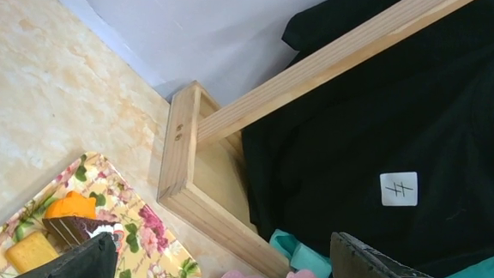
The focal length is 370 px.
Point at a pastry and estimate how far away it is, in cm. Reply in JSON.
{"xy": [33, 252], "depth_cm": 30.9}
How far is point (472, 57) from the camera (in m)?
0.47
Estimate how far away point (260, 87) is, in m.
0.50
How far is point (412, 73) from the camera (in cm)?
51.8
